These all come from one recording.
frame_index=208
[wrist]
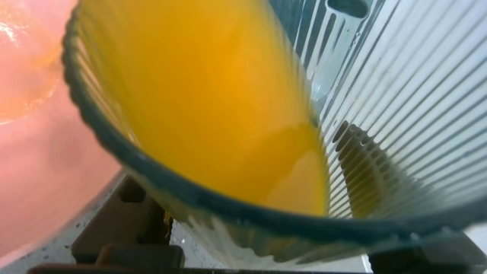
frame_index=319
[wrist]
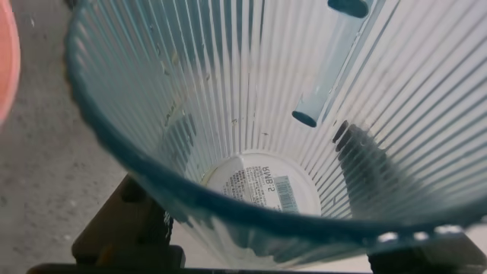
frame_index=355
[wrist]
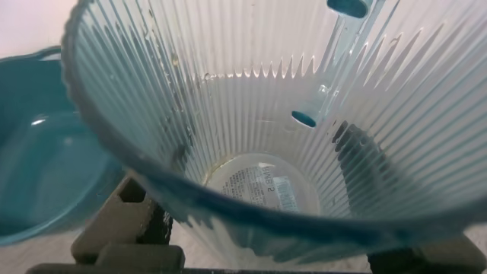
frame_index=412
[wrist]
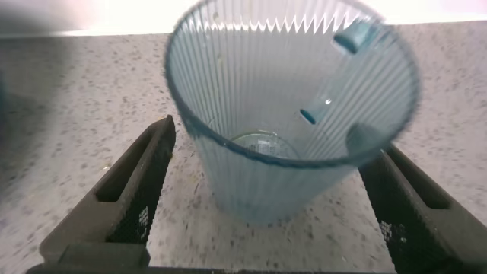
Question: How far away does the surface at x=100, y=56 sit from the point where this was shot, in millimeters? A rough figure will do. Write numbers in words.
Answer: Two hundred twenty-six millimetres

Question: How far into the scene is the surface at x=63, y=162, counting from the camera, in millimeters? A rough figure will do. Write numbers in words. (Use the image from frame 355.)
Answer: Two hundred ninety-three millimetres

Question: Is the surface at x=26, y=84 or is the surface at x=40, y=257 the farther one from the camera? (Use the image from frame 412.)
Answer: The surface at x=26, y=84

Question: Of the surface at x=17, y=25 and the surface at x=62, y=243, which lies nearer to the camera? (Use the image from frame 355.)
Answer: The surface at x=62, y=243

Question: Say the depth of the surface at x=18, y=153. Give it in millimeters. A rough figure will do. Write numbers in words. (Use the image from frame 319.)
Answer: One hundred seventy millimetres

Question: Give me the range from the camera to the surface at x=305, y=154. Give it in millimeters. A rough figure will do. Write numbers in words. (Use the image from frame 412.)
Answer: One hundred sixty-nine millimetres

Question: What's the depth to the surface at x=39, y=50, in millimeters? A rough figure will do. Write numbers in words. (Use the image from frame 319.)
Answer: One hundred eighty-three millimetres

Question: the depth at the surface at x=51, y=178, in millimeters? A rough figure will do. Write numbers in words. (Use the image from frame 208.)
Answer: One hundred three millimetres

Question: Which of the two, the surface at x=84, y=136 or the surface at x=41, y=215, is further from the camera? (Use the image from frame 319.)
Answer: The surface at x=84, y=136

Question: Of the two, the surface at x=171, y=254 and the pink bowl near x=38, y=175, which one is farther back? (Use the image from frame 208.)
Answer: The pink bowl near x=38, y=175

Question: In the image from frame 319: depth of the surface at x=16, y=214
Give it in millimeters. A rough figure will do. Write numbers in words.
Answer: One hundred seventy millimetres

